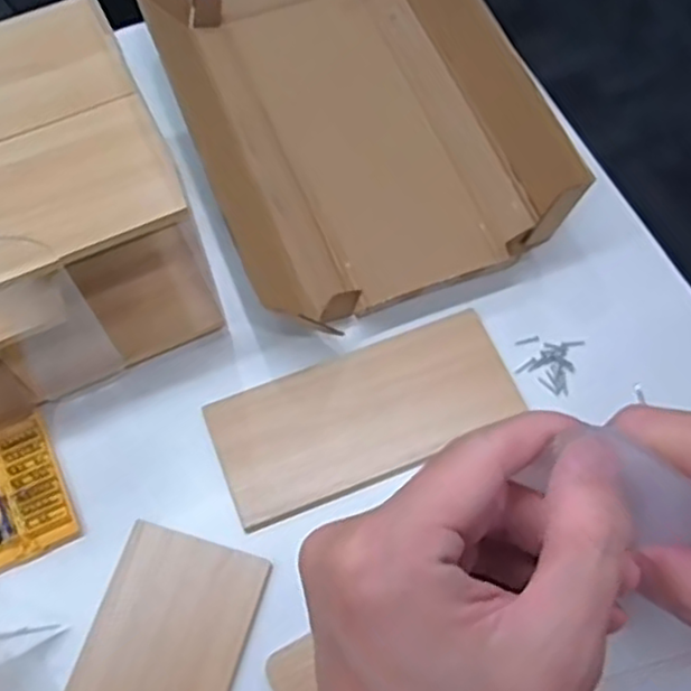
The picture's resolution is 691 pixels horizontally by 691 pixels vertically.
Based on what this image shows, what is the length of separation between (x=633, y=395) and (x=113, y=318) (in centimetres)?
60.2

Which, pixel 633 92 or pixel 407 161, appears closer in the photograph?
pixel 407 161

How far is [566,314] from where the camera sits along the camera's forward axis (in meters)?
0.910

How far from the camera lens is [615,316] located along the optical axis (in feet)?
2.974

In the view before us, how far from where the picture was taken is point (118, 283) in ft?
2.943

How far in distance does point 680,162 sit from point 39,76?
1539 millimetres

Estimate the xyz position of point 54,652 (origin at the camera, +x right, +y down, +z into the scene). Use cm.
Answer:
(-29.2, 30.8, 74.5)

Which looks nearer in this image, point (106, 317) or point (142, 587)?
point (142, 587)

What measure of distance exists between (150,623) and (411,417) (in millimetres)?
345

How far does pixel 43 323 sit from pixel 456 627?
644mm

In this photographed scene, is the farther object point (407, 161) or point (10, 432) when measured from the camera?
point (407, 161)

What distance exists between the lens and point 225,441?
841mm

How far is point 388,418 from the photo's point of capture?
2.736 feet

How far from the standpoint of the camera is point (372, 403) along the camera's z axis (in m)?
0.843

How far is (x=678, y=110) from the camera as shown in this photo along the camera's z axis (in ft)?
6.103

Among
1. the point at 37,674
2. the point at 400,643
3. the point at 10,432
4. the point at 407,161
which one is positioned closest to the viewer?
the point at 400,643

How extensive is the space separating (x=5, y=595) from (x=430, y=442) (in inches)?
18.54

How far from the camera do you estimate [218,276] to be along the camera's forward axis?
3.054 feet

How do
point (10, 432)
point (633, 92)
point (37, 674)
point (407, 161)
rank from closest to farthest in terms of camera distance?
point (37, 674), point (10, 432), point (407, 161), point (633, 92)

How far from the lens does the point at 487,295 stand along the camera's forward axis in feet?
3.035

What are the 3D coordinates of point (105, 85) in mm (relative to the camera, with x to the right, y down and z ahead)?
(-238, -256, 761)

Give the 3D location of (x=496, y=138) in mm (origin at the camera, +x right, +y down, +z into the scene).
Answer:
(194, -264, 985)

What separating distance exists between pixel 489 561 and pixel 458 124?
2.824 ft
